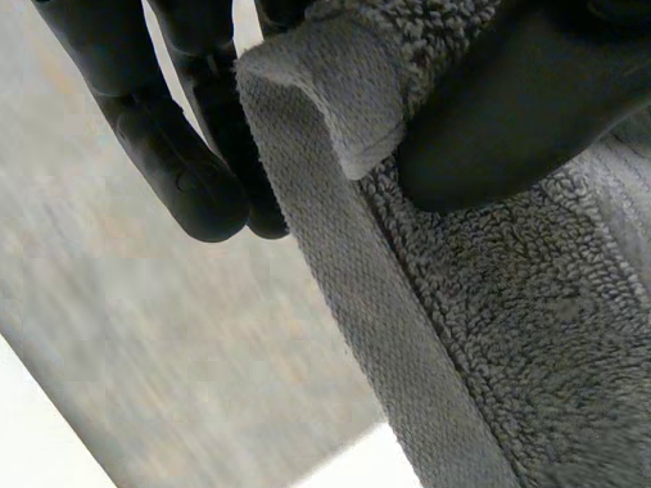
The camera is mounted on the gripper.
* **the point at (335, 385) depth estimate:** 0.692 meters
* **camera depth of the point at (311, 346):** 0.683 meters
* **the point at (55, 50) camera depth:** 0.610 meters
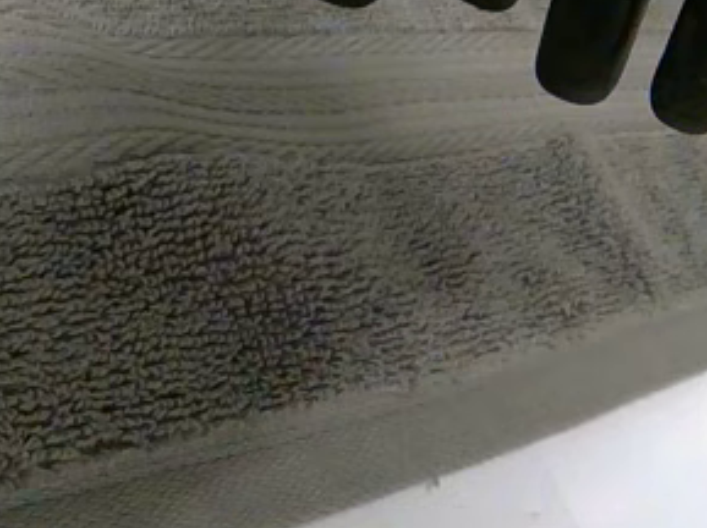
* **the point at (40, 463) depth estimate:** 0.159 meters
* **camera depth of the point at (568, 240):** 0.253 meters
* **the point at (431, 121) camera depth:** 0.244 meters
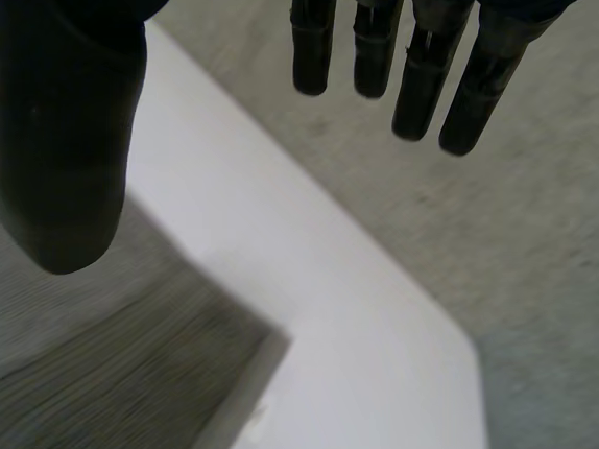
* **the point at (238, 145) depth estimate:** 0.605 meters
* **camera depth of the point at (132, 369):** 0.252 meters
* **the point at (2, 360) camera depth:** 0.205 meters
